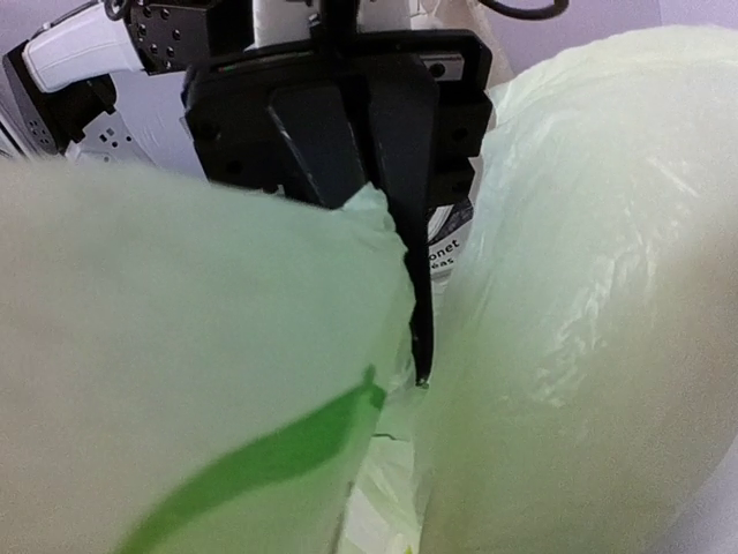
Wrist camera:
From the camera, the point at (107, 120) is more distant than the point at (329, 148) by 0.247 m.
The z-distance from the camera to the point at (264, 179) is 0.118 m.
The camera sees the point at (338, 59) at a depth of 0.097 m.
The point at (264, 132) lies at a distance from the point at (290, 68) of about 0.019 m.
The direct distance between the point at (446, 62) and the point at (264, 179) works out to 0.068 m.
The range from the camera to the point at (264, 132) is 0.102 m.
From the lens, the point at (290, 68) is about 0.095 m away.
